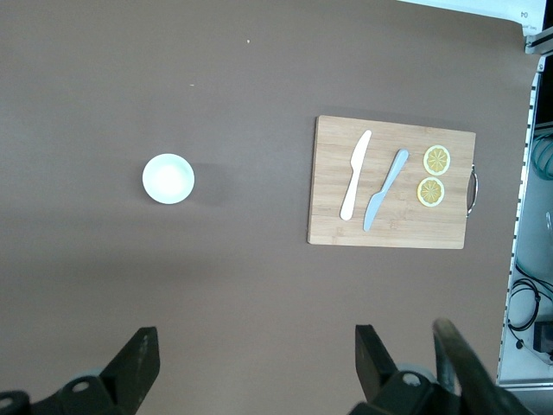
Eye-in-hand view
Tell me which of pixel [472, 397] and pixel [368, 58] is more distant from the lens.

pixel [368, 58]

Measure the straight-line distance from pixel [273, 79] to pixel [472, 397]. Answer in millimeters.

589mm

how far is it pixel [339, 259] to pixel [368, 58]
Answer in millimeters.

388mm

